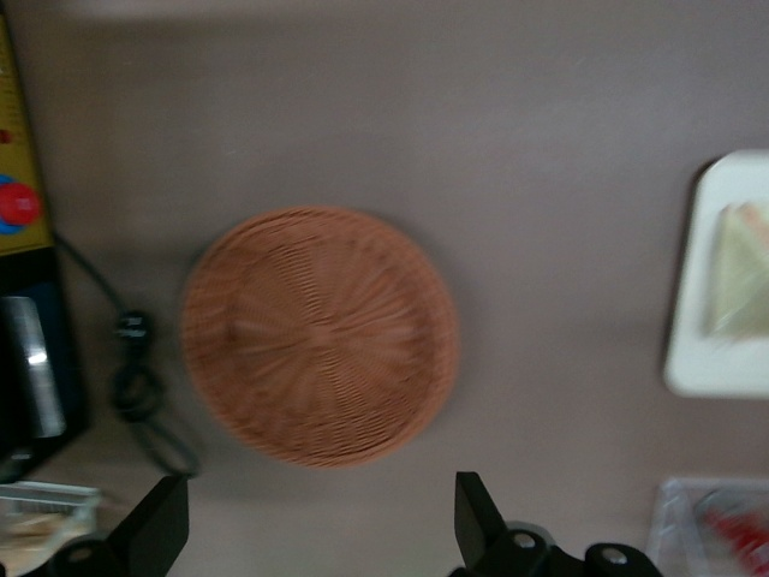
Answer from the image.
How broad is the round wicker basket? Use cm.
29.3
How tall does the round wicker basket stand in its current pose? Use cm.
5.2
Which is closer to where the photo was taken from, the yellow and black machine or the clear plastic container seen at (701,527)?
yellow and black machine
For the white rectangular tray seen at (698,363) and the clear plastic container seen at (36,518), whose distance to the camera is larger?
clear plastic container
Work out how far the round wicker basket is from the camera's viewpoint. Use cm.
53.5
